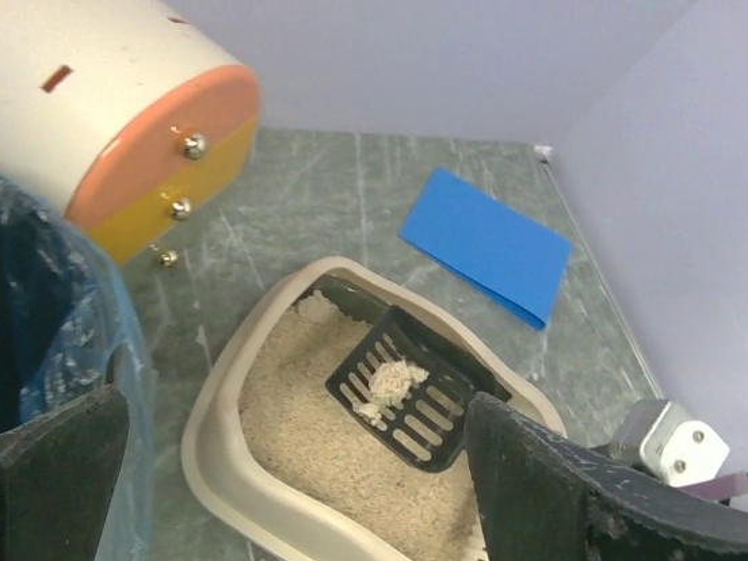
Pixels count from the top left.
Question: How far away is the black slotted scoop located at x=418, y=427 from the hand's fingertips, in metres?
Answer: 0.335

